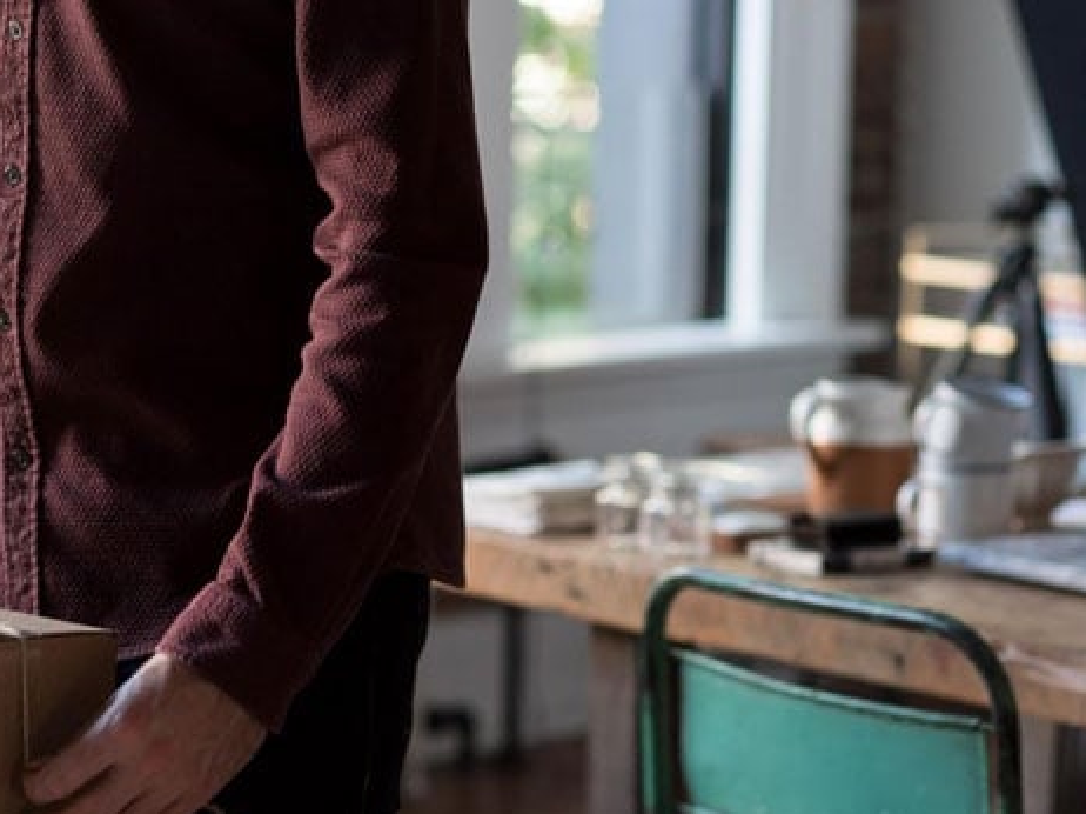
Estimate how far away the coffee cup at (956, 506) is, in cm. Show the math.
Edges: (896, 506), (1015, 506)
Physical span ≈ 11.7 cm
Span in pixels = 1015 - 896 = 119 px
Focal length ≈ 3230 px
Distance = focal length · physical span / span in pixels = 3230 · 11.7 / 119 = 317.6 cm
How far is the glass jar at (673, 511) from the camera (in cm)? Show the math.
Edges: (673, 466), (673, 556)
Physical span ≈ 8.8 cm
Span in pixels = 556 - 466 = 90 px
Distance = focal length · physical span / span in pixels = 3230 · 8.8 / 90 = 315.8 cm
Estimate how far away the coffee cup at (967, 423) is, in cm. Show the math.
Edges: (913, 424), (1036, 424)
Physical span ≈ 12.1 cm
Span in pixels = 1036 - 913 = 123 px
Distance = focal length · physical span / span in pixels = 3230 · 12.1 / 123 = 317.7 cm
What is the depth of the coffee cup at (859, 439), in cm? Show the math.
Edges: (851, 377), (851, 518)
Physical span ≈ 14.4 cm
Span in pixels = 518 - 377 = 141 px
Distance = focal length · physical span / span in pixels = 3230 · 14.4 / 141 = 329.9 cm
